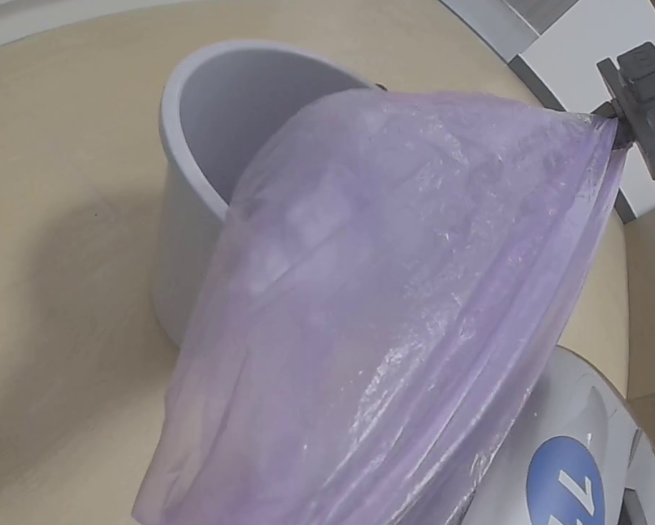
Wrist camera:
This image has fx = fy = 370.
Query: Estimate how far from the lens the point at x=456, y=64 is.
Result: 56 inches
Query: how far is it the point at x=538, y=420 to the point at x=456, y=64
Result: 60 inches
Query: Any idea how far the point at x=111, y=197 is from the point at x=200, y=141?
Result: 8 inches
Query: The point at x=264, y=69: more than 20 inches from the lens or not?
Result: no
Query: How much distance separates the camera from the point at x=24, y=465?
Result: 9 inches
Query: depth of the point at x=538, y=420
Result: 9 inches
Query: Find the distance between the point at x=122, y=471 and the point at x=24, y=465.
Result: 4 inches
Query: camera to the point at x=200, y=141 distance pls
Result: 11 inches
